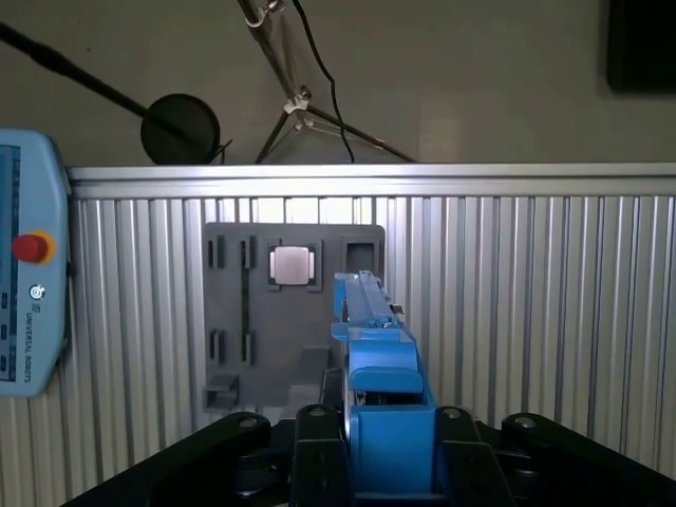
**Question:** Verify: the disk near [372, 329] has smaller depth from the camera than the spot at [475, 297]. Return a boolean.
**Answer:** True

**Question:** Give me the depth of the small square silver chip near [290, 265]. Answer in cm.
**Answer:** Approx. 46.1 centimetres

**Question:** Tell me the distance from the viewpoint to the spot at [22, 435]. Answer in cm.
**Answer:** Approx. 50.5 centimetres

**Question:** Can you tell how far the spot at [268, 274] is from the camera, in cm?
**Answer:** Approx. 46.5 centimetres

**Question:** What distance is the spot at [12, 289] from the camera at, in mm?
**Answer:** Approx. 456 millimetres

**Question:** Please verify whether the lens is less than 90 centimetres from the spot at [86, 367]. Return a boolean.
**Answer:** True

